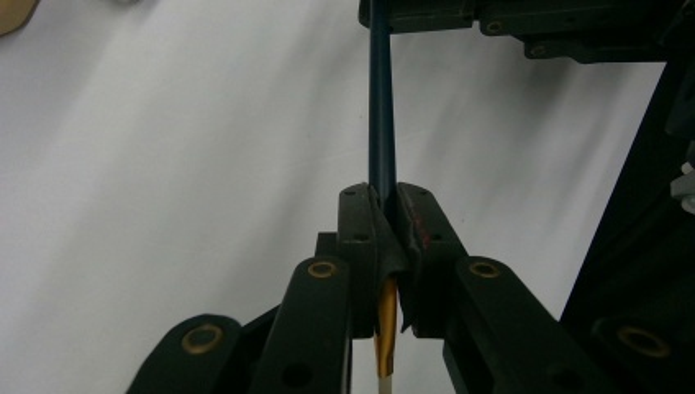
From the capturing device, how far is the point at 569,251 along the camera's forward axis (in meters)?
0.172

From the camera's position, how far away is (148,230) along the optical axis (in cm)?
16.0

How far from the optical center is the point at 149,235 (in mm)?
160

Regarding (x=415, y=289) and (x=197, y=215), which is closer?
(x=415, y=289)

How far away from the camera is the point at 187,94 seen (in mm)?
164

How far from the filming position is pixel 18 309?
0.511 feet

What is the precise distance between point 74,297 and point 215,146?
91mm

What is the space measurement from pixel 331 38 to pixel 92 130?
0.118 metres

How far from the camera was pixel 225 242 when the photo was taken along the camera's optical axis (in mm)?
162

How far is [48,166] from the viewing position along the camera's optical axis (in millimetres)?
159

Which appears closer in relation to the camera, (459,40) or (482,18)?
(482,18)

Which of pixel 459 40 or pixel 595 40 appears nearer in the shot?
pixel 595 40

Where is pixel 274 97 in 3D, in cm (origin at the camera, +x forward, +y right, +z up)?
(16.6, -3.4, 4.7)

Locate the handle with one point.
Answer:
[381,99]

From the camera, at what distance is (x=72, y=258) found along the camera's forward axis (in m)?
0.158

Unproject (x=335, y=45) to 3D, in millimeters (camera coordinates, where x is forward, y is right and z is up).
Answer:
(169, -6, 72)

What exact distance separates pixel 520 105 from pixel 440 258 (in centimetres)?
13.1

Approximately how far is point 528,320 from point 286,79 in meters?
0.145
